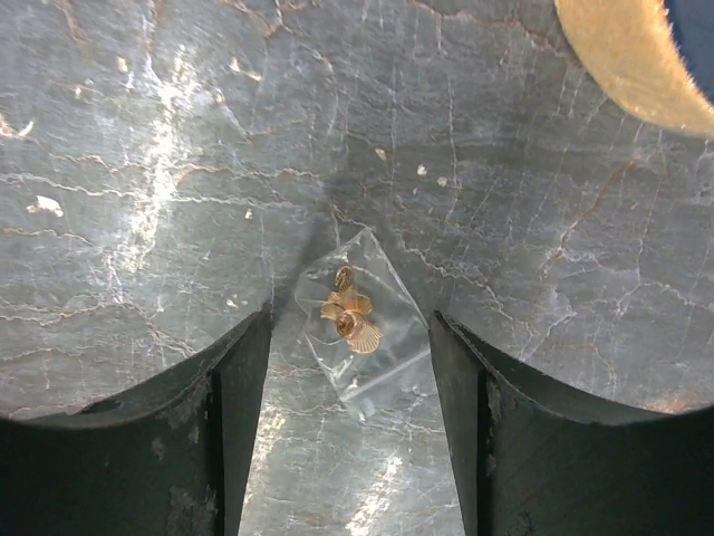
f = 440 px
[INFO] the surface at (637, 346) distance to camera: 0.156 metres
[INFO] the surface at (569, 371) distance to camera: 0.161 metres
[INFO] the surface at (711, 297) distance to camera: 0.148 metres
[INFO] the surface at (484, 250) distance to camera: 0.142 metres
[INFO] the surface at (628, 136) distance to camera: 0.127 metres
